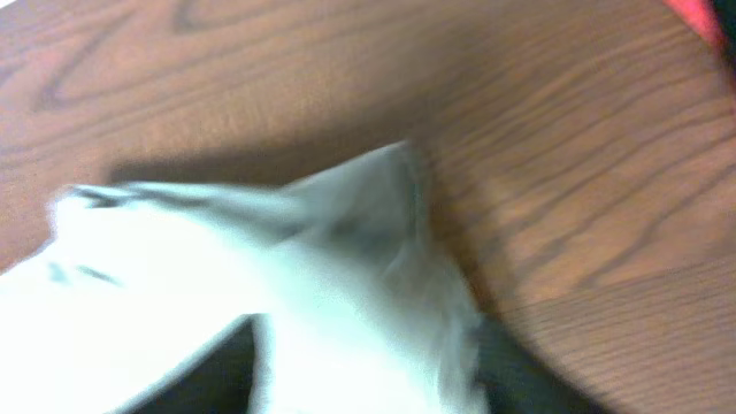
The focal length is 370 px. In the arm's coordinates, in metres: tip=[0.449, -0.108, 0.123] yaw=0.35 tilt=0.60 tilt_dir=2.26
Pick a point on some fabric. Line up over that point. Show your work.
Fabric: at (169, 259)
Spot straight below the gripper: (412, 294)
Gap right in the picture ≈ -0.163 m
Gap up in the picture ≈ 0.018 m
Picture right, in the arm's axes = (cos(yaw), sin(yaw)) = (cos(0.35), sin(0.35)) = (0.939, 0.343)
Picture up, in the arm's axes = (-sin(yaw), cos(yaw)) = (-0.343, 0.939)
Move = gap right × picture right + gap up × picture up = -0.163 × (0.939, 0.343) + 0.018 × (-0.343, 0.939) = (-0.159, -0.039) m
Goal = tip + move = (0.449, -0.108) + (-0.159, -0.039) = (0.290, -0.147) m
Distance to move = √((-0.159)² + (-0.039)²) = 0.164 m
Already lined up (within 0.02 m)? 0.164 ≥ 0.02, so no
